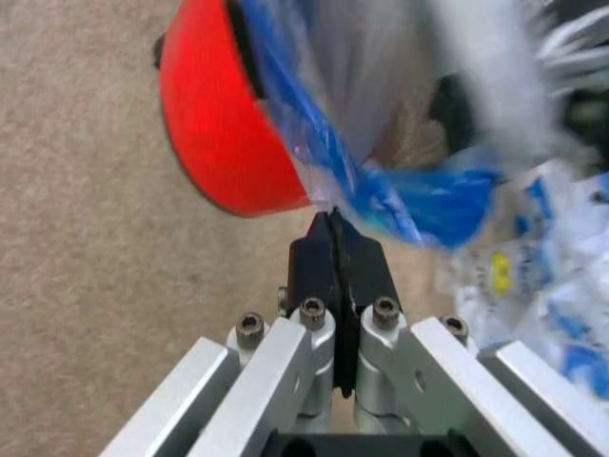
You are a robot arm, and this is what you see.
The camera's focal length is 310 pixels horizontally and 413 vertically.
- Along the optical axis, what's the offset from the point at (228, 323) to the point at (291, 226)?
- about 0.102 m
- Which of the two, the point at (209, 213) or the point at (63, 229), is further from the camera?
- the point at (209, 213)
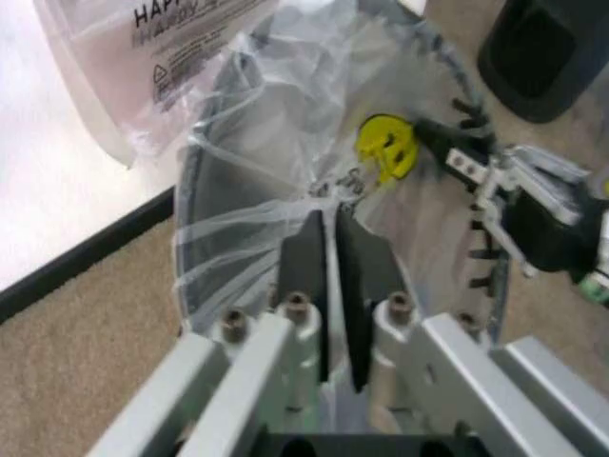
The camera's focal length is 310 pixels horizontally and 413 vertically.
- Along the optical axis, what's the offset from the point at (510, 212) to the point at (512, 302)?
- about 0.366 m
- Which of the two, the point at (190, 41) or the point at (586, 78), is further from the camera?
- the point at (586, 78)
